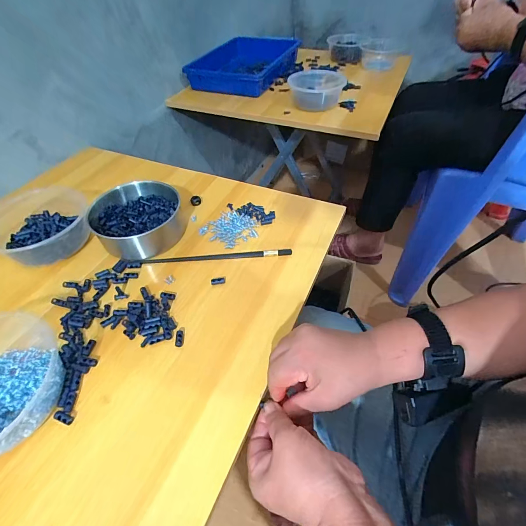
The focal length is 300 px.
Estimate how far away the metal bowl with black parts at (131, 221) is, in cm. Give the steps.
Edge pixels: (87, 221), (187, 221)
Physical span across the view ≈ 14.9 cm
Span in the image = 187 - 87 = 100 px
Distance from the camera = focal length * physical span / span in the image = 300 * 14.9 / 100 = 44.7 cm
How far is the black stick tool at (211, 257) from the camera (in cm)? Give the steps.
Edge pixels: (131, 262), (291, 252)
Physical span across the view ≈ 22.6 cm
Span in the image = sqrt((291 - 131)^2 + (262 - 252)^2) = 160 px
Distance from the camera = focal length * physical span / span in the image = 300 * 22.6 / 160 = 42.4 cm
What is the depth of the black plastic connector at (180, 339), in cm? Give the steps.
Edge pixels: (180, 329), (178, 347)
Physical span across the view ≈ 2.1 cm
Span in the image = sqrt((180 - 178)^2 + (347 - 329)^2) = 18 px
Distance from the camera = focal length * physical span / span in the image = 300 * 2.1 / 18 = 35.0 cm
